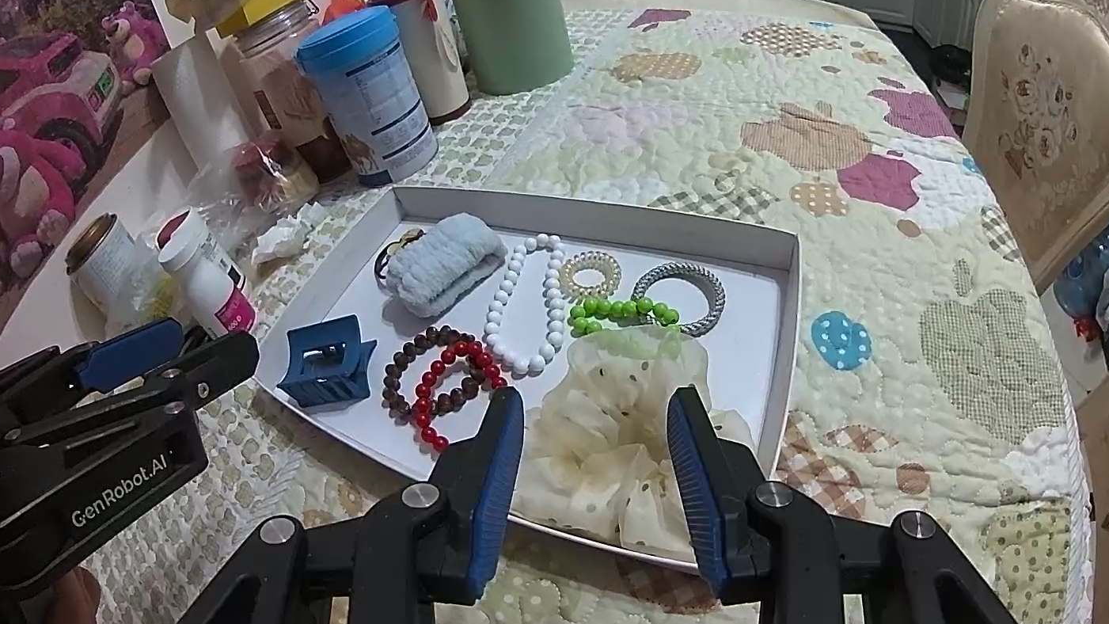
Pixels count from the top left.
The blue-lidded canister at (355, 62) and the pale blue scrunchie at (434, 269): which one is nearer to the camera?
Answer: pale blue scrunchie
